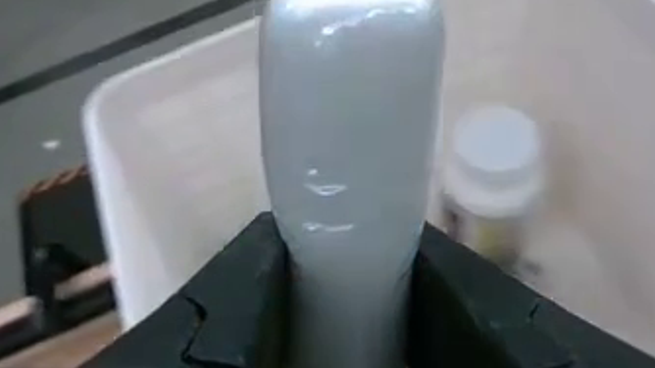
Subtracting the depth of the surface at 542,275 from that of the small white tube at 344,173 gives -39.1 cm.
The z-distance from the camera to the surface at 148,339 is 6.5 cm.
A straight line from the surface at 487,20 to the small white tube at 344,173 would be 36.1 cm long.
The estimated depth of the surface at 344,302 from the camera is 9.3 cm.
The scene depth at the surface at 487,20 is 41.6 cm.
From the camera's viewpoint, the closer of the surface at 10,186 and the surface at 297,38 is the surface at 297,38.
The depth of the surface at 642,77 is 35.2 cm.
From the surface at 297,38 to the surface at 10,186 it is 182.6 cm.
